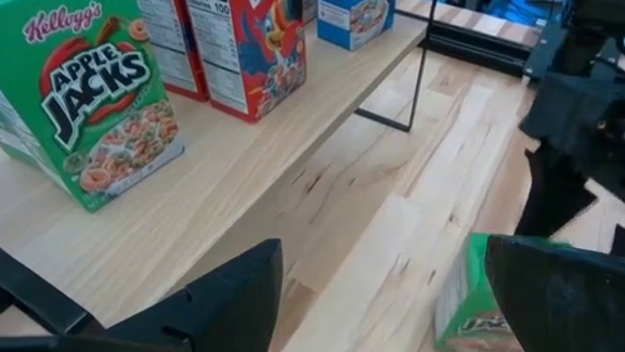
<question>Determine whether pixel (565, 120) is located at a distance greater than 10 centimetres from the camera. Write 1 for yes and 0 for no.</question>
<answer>1</answer>
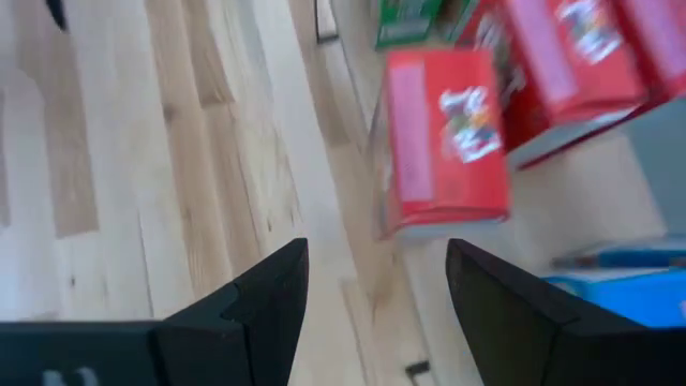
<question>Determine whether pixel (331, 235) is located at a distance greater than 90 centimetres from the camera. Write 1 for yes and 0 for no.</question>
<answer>0</answer>
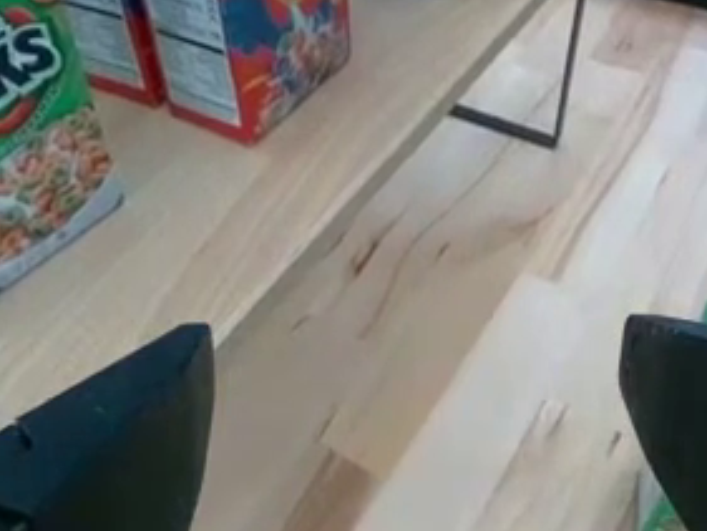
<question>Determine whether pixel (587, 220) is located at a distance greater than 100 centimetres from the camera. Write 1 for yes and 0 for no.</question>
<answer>0</answer>
